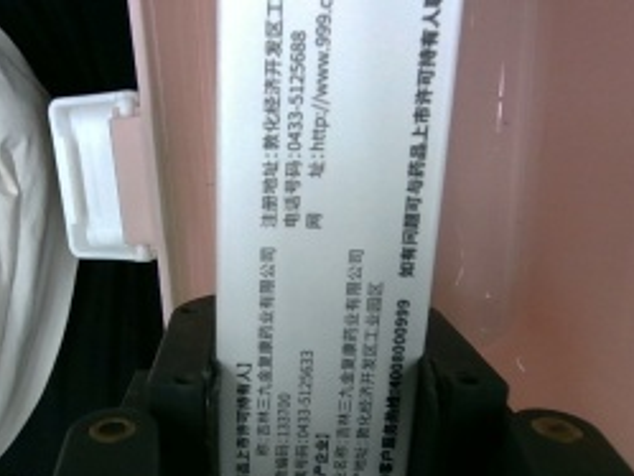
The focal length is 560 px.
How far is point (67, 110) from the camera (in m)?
0.16
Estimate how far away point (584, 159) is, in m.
0.21
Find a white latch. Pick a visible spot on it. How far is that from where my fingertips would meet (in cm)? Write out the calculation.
Where the fingertips would meet: at (294, 337), depth ~ 11.2 cm
White latch: at (123, 225), depth ~ 14.3 cm
Forward = object depth - fingertip depth = 14.3 - 11.2 = 3.1 cm
Right of the fingertips ~ -4.2 cm
Down from the fingertips ~ -2.7 cm
Total distance = sqrt(forward**2 + right**2 + down**2) = sqrt(3.1**2 + (-4.2)**2 + (-2.7)**2) = 5.9 cm
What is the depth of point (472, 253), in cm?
27.1
